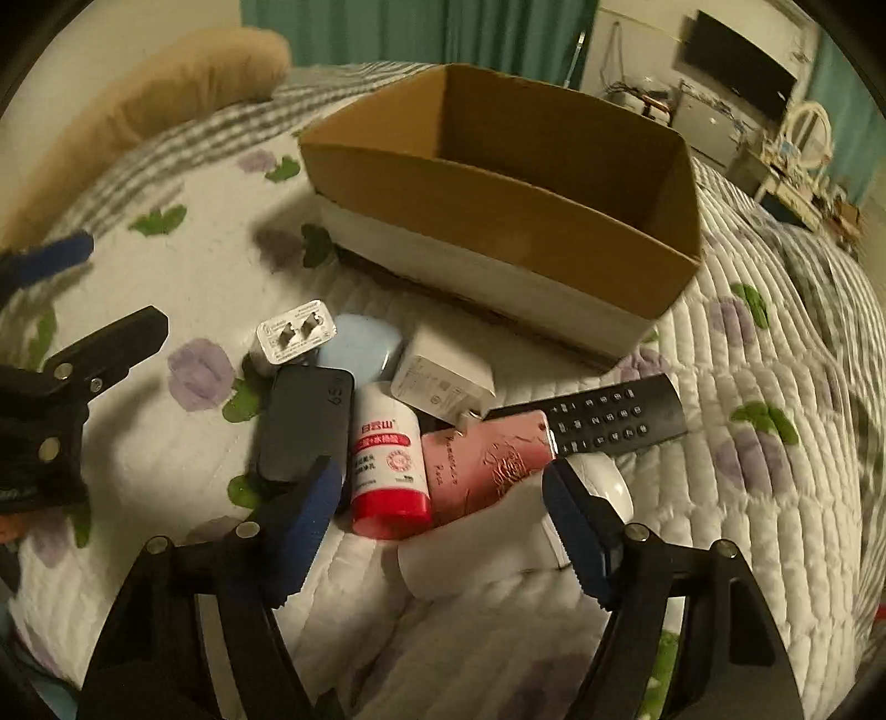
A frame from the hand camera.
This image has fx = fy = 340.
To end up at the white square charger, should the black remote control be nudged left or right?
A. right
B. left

B. left

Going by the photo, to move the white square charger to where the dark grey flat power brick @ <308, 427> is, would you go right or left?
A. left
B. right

A. left

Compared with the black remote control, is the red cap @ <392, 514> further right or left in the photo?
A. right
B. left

B. left

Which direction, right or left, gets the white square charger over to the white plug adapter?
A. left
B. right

A. left

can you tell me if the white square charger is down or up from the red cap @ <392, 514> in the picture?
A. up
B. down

A. up

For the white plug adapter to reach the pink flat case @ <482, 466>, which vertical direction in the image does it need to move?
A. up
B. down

B. down

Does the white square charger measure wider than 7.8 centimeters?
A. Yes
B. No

B. No

